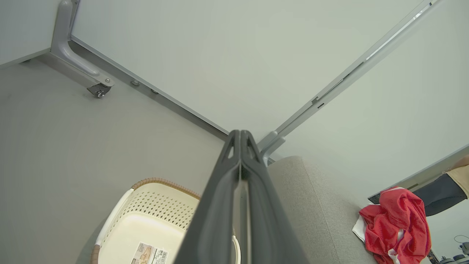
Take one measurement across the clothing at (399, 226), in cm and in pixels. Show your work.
Real size: about 17.0 cm
Edge pixels: (364, 234), (426, 221)
Size in the image = sqrt((426 - 364)^2 + (234 - 221)^2) = 63 px
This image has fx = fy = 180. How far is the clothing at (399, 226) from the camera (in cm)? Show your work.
Depth = focal length * real size / size in the image = 180 * 17.0 / 63 = 48.6 cm
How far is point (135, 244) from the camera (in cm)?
44.1
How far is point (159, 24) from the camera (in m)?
0.64
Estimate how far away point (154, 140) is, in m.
0.70
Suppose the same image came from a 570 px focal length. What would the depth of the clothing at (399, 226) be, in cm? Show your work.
Depth = focal length * real size / size in the image = 570 * 17.0 / 63 = 153.8 cm
